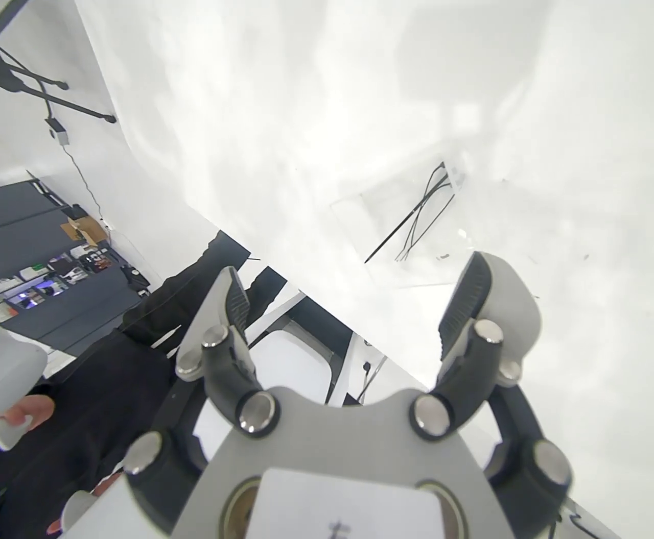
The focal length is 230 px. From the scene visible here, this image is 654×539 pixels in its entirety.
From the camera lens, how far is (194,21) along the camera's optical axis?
189 millimetres

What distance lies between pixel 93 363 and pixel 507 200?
36.27 inches

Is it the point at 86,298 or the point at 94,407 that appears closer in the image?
the point at 94,407

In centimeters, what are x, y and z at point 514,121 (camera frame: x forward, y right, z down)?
(13.1, 9.6, -7.5)

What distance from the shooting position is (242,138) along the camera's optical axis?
0.234m

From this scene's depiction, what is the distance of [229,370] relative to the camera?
0.229ft

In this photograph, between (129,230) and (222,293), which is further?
(129,230)

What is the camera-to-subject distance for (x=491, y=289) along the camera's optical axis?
82 mm

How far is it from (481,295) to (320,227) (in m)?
0.193

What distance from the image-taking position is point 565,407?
0.747 feet

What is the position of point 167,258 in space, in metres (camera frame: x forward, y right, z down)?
(2.720, -2.142, 0.077)

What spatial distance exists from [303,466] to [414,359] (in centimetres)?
29.2

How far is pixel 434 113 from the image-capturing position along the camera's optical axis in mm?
146

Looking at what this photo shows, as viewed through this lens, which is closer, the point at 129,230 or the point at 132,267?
the point at 129,230

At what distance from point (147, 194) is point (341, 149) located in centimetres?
257.1

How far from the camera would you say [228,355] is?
0.074 metres

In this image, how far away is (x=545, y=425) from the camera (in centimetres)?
25.5

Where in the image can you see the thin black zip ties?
(414, 210)
